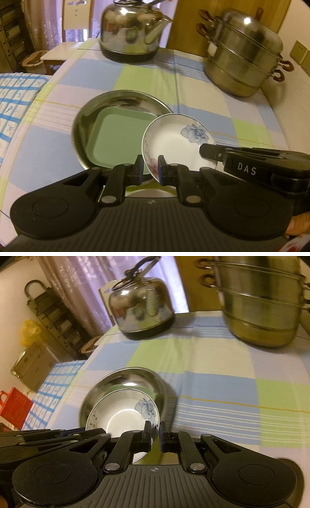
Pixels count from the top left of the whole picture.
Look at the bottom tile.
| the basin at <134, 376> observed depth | 0.336 metres. |
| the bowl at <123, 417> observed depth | 0.179 metres. |
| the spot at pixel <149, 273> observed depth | 1.065 metres. |
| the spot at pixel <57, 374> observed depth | 1.209 metres. |
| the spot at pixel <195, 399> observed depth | 0.283 metres. |
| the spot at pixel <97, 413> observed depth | 0.178 metres. |
